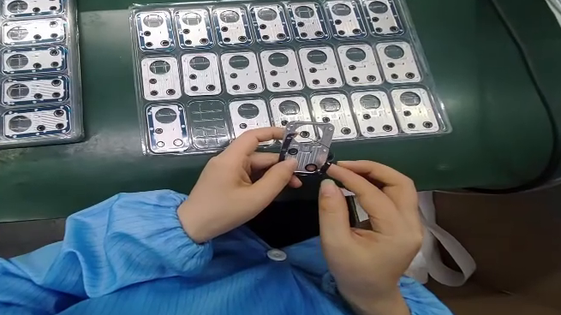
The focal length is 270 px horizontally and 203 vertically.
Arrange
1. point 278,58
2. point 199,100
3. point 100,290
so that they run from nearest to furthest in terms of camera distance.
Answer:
point 100,290
point 199,100
point 278,58

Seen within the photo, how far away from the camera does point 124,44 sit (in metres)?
0.242

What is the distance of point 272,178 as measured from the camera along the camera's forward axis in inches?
9.19

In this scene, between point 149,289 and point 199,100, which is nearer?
point 149,289

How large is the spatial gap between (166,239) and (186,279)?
0.064 metres

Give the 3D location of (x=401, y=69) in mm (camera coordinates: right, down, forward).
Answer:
(130, -133, 350)

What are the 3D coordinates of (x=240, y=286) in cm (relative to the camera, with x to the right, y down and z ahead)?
(-3.6, 14.2, 25.5)

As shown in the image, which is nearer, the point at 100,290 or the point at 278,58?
the point at 100,290

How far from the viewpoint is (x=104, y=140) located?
24.2cm

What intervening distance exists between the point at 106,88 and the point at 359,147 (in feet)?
0.915

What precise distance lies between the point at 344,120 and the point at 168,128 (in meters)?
0.187

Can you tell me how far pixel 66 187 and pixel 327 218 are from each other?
0.233 meters

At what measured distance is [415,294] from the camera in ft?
1.045

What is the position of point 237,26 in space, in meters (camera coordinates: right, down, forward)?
(-0.043, -0.195, 0.287)

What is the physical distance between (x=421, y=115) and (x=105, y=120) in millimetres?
339

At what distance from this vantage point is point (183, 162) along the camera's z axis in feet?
0.867

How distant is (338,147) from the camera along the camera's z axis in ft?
1.048

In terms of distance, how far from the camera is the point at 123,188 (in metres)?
0.245

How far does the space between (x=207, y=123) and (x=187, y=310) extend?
0.200 m

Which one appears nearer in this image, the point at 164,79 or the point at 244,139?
the point at 244,139

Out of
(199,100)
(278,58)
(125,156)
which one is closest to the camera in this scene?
(125,156)

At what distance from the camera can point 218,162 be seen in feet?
0.728

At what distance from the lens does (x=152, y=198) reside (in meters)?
0.227
